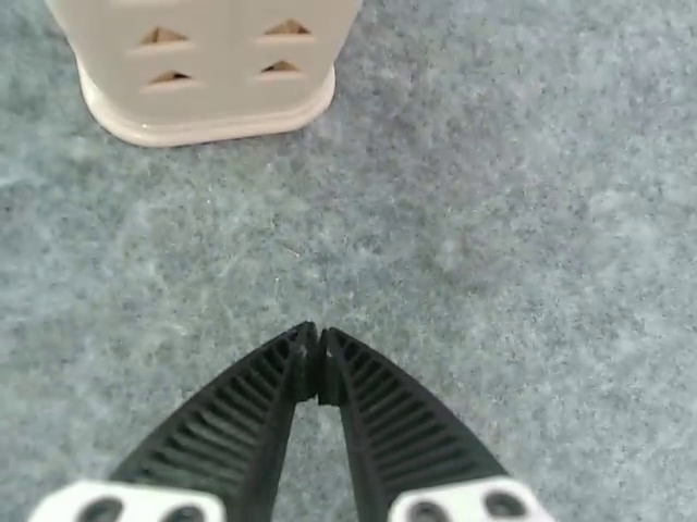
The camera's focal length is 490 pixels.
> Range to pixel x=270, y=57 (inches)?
4.6 in or so.
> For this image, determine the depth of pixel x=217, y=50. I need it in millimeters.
It's roughly 111 mm from the lens.
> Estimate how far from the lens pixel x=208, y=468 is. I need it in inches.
About 3.2 in from the camera.
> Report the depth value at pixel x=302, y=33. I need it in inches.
Its depth is about 4.4 in.
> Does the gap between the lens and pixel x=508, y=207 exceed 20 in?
no
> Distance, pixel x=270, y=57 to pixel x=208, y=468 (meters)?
Estimated: 0.090 m.
